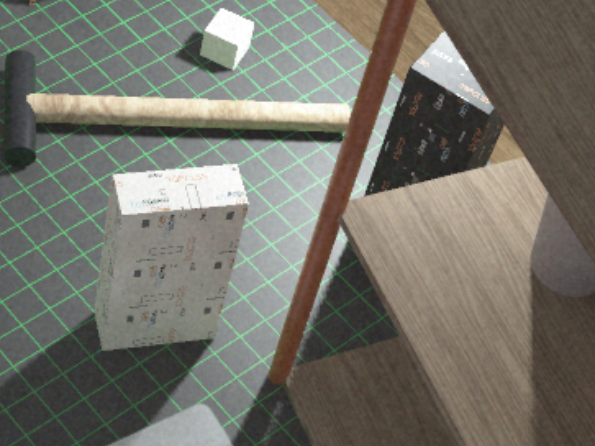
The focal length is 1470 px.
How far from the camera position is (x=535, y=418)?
906 mm

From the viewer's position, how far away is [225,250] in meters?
1.066

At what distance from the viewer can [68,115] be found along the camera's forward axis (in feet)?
4.106

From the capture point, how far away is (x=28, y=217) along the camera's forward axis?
1202 millimetres

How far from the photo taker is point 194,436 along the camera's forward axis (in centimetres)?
109.4

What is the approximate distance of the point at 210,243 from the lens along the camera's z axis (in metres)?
1.054
